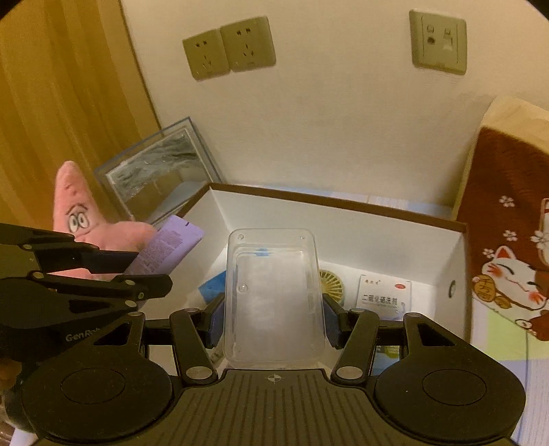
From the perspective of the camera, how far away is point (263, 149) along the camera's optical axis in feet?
1.556

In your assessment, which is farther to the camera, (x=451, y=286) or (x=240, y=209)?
(x=240, y=209)

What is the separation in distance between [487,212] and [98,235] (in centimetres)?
49.7

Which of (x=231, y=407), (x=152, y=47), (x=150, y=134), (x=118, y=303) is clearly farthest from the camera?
(x=150, y=134)

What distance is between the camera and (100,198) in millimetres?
388

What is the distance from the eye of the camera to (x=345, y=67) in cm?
30.9

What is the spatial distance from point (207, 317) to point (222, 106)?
0.438 meters

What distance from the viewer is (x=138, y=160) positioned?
42.1 cm

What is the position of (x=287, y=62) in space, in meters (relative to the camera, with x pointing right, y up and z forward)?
(0.021, 0.274, 0.334)

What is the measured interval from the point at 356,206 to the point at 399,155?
191 mm

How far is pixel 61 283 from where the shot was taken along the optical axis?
102mm

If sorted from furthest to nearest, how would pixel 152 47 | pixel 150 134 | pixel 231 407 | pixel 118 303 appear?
1. pixel 150 134
2. pixel 152 47
3. pixel 118 303
4. pixel 231 407

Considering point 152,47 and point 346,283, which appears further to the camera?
point 152,47

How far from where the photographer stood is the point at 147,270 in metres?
0.188

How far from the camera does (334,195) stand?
1.554 feet

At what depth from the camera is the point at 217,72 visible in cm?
38.0

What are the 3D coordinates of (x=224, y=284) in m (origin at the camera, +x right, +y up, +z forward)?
(-0.068, -0.066, 0.348)

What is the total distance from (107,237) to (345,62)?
0.438m

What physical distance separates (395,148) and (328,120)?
12.1 centimetres

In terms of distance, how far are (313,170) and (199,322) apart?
16.39 inches

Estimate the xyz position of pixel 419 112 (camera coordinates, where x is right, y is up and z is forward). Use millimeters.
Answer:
(222, 189, 309)

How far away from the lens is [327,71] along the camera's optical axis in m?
0.325

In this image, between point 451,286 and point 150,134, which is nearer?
point 451,286
